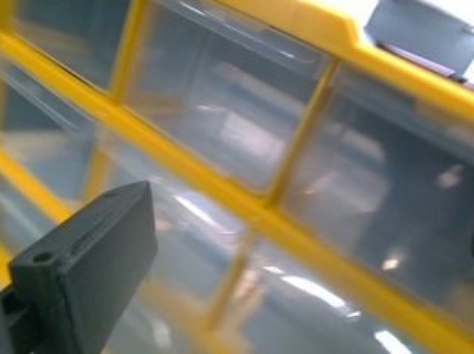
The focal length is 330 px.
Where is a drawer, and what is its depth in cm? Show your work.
Position in the image: (224, 81)
Edges: (177, 141), (239, 13)
Apparent span = √((239 − 177)² + (141 − 13)²) = 142 px
Physical span ≈ 7.8 cm
Distance from the camera = focal length × physical span ÷ apparent span = 330 × 7.8 ÷ 142 = 18.1 cm
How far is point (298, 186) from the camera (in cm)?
16.8
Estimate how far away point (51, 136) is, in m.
0.239
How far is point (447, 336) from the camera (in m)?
0.144
